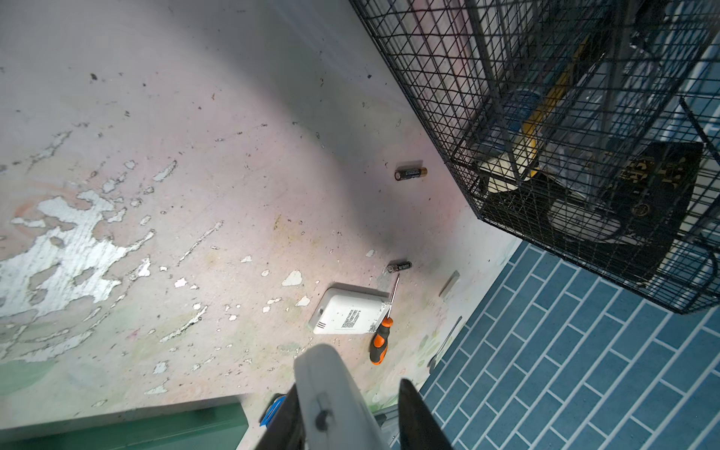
What's the 3D distance the battery at column 410, row 173 to the table at column 176, row 97? Use meters.
=> 0.212 m
Is the battery at column 410, row 173 farther from the camera than the table at column 176, row 97, or is it the other way around?
=> the battery
Is the point at column 403, row 160 at a shallower depth than the point at column 319, row 138?
=> no
How much extra depth does the point at column 401, row 164 have over the point at column 408, row 51? Use meters.
=> 0.060 m
Camera-to-point at column 220, row 392 range? Use meters.
=> 0.263 m
Please report the distance between the lens and the point at column 90, row 191. Use meters.
=> 0.138 m
What's the distance between the point at column 90, row 191 and the point at column 401, row 164? Use meters.
=> 0.245 m
Measure the point at column 403, row 160 to the point at column 408, row 51, straight line. Use meters.
=> 0.090 m
